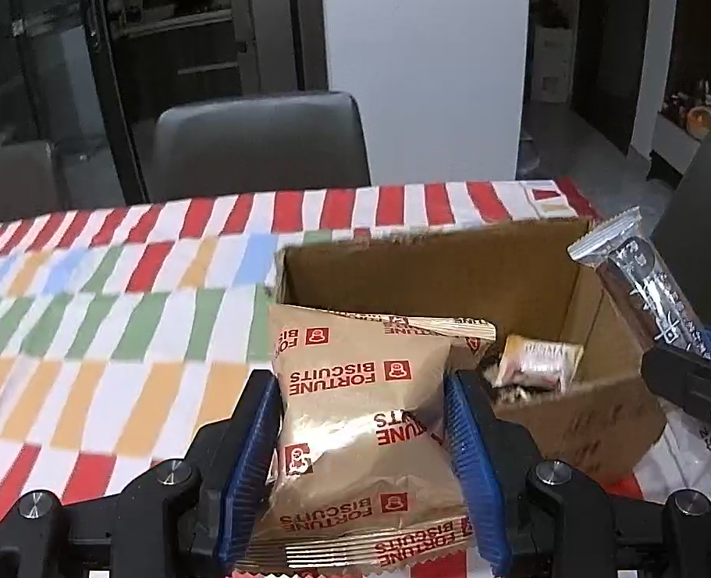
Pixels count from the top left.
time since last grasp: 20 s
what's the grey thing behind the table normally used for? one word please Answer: sitting
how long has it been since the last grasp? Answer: it's been 20 seconds since the last grasp.
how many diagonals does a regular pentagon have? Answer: a regular pentagon has five diagonals.
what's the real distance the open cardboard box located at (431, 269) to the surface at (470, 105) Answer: Estimated: 119.7 centimetres.
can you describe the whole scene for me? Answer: a gripper with blue-lined fingers is holding a gold packet with red printing over a table. behind the packet is an open box with a few wrapped items in it, and the tablecloth has colourful stripes and blocks. there are dark chairs around the table and a room with a white wall or panel in the background.
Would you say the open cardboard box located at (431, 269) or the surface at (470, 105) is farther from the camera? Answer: The surface at (470, 105), I'd say.
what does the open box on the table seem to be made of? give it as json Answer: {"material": "cardboard"}
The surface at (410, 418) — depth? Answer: I'd say 9.7 centimetres.
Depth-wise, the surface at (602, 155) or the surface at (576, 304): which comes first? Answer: The surface at (576, 304) is closest.
